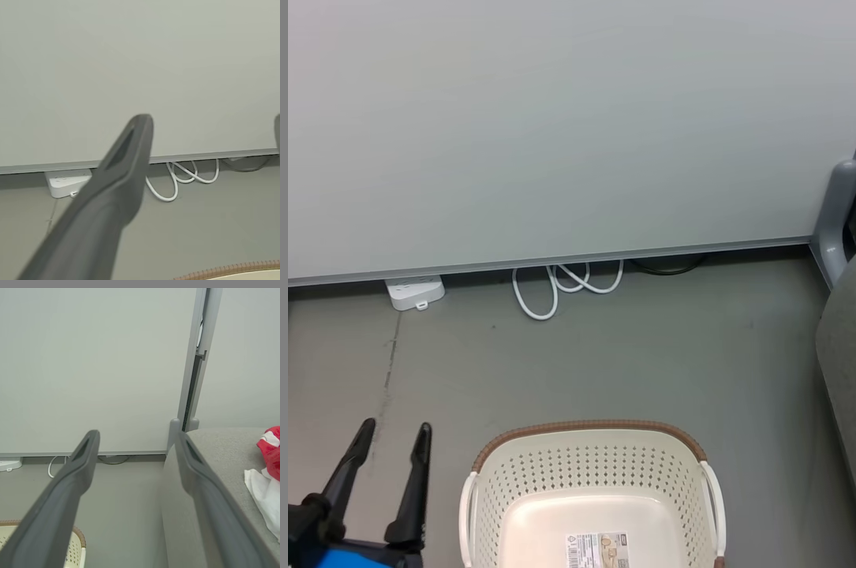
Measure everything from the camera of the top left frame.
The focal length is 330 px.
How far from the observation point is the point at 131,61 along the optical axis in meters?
0.669

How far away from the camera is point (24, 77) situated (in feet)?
2.234

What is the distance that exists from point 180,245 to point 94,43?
44.0 cm

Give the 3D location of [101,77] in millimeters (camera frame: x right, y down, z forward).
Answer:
(-76, -128, 687)

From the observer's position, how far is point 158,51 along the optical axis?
25.95 inches

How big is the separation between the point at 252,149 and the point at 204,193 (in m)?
0.170

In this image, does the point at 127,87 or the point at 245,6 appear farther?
the point at 127,87

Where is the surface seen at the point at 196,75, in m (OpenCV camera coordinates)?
(0.118, -0.140, 0.695)

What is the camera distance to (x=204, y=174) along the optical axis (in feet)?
2.880

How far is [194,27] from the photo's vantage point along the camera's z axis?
0.633 meters

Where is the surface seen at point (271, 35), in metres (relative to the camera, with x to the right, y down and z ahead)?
(0.276, -0.226, 0.647)

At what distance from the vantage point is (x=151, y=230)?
738 millimetres

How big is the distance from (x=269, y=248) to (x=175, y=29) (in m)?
0.498

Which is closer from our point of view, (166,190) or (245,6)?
(245,6)

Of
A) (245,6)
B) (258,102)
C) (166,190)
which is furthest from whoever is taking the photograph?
(166,190)

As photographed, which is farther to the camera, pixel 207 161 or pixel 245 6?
pixel 207 161

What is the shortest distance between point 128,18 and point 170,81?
0.157 meters

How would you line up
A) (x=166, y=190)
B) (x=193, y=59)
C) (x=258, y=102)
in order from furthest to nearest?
(x=166, y=190), (x=258, y=102), (x=193, y=59)

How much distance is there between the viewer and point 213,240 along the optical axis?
2.318 feet

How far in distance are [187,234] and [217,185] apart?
17.5cm

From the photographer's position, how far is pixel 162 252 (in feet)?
2.270

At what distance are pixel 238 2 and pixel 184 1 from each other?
11.0 cm

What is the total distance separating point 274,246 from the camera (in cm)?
68.3
